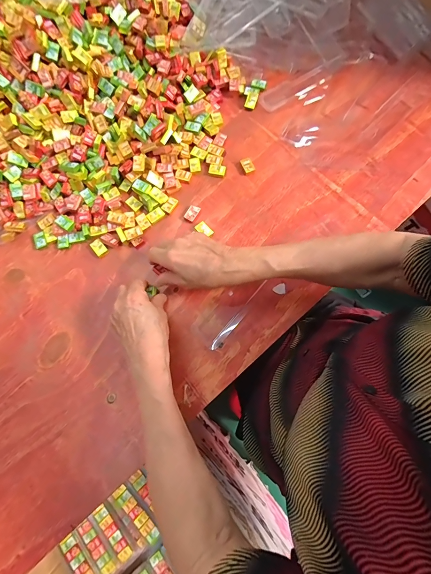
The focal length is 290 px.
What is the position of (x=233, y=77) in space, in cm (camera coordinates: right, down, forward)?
(3.2, -36.6, 50.0)

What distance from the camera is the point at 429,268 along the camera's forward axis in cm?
27.5

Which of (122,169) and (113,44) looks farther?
(113,44)

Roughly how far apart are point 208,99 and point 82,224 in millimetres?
298

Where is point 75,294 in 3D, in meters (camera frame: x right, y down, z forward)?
(-0.204, 0.011, 0.416)

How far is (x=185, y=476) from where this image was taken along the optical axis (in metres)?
0.277

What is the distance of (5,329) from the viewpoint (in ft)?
1.343

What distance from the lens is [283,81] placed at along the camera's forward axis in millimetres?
511

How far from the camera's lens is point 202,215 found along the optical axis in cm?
44.2

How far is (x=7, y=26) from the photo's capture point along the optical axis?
0.457m

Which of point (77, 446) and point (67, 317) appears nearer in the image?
point (77, 446)

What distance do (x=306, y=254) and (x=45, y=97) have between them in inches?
19.19

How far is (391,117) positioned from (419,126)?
5.0cm

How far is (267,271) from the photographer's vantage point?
0.333 meters

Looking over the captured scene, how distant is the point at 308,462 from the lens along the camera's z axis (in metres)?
0.262

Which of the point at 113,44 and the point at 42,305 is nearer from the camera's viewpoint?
the point at 42,305

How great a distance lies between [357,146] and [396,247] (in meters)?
0.259

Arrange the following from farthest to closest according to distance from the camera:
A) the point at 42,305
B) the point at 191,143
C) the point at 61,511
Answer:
1. the point at 191,143
2. the point at 42,305
3. the point at 61,511

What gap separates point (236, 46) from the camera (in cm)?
49.2

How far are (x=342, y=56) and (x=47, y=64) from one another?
49.2 centimetres

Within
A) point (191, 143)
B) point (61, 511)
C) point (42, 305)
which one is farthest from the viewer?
point (191, 143)

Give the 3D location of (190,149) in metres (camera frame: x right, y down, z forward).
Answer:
(-0.042, -0.230, 0.478)

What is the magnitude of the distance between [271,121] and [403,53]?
268 mm
